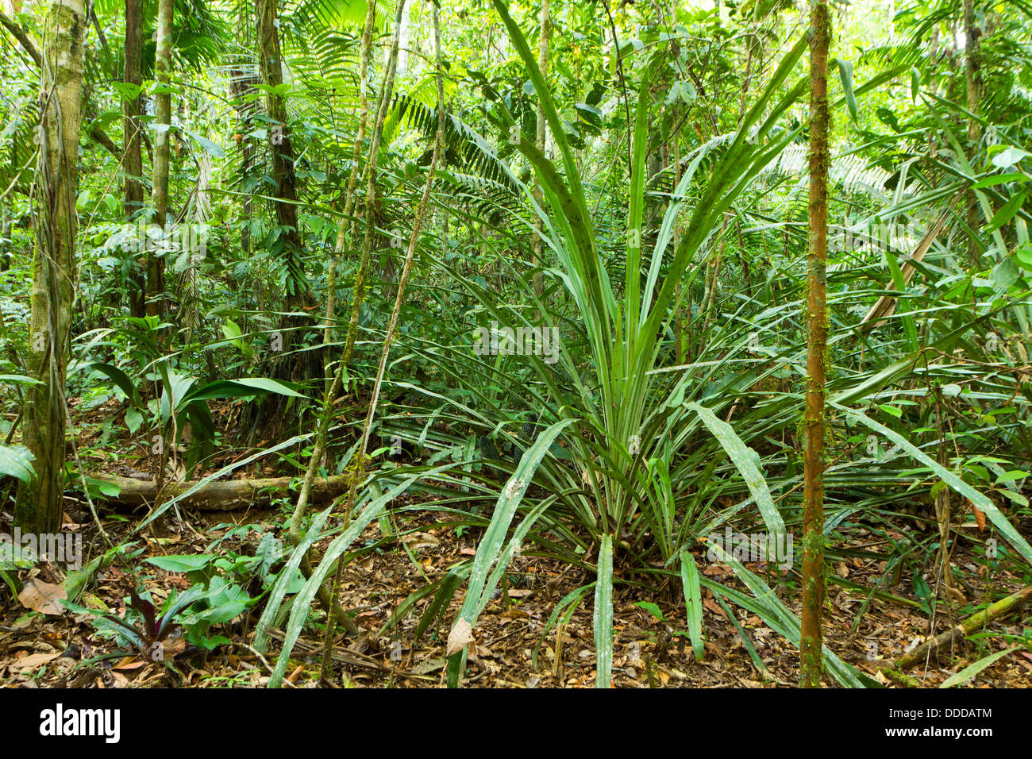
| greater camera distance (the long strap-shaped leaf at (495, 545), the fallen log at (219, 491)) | the fallen log |
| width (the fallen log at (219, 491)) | 0.6 feet |
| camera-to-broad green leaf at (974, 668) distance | 7.1 feet |
